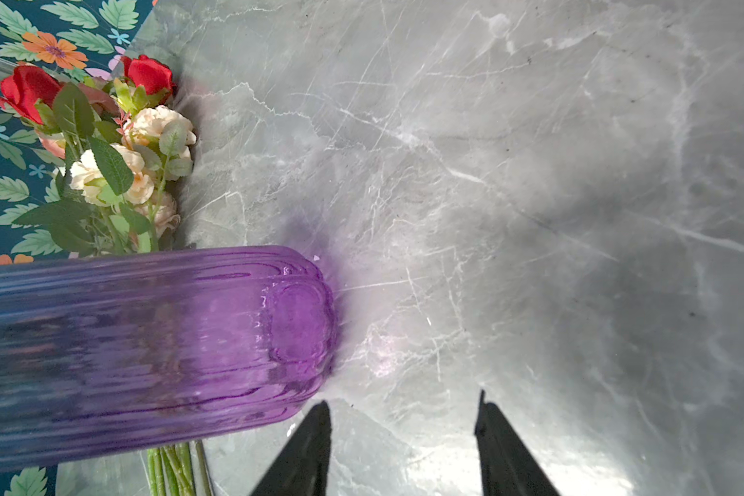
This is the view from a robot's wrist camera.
What's the left-right and up-down distance between where the gripper is pointing and the white rose at (143, 127)? In centimeters, please. Leave out the unit. Use signs: + is right and down.
-26.1, -2.8
How far the fingers are from the vase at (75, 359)? In centimeters, please. Leave out the unit.
15.5
